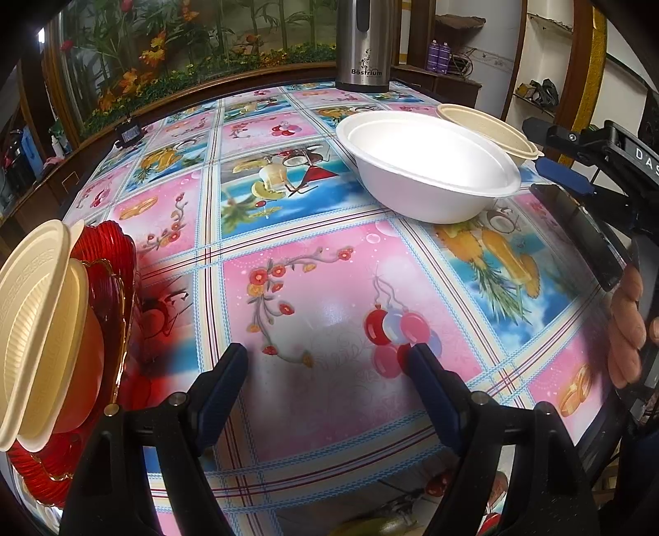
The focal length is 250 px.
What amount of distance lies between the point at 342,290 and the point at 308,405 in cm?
6.8

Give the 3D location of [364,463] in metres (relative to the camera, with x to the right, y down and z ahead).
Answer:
(0.016, 0.082, 0.090)

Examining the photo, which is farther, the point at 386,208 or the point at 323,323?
the point at 386,208

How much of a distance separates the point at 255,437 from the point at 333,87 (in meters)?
0.640

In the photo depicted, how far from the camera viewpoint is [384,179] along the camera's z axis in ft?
0.497

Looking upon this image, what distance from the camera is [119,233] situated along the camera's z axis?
0.394 ft

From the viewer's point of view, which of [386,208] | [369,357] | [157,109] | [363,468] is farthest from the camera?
[157,109]

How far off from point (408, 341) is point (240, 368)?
0.086 meters

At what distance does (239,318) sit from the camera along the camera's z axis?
0.449 ft

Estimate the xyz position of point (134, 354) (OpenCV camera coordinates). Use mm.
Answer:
(-88, 35, 86)

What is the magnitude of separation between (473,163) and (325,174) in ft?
0.460

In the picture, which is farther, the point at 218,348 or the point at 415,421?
the point at 218,348

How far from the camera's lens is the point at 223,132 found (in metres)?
0.310

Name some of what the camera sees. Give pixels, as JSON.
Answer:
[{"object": "steel flask", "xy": [363, 45]}]

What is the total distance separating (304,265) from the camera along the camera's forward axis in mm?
159

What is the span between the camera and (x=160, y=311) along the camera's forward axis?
13.9cm

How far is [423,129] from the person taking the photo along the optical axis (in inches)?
8.02

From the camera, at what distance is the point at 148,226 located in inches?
7.50
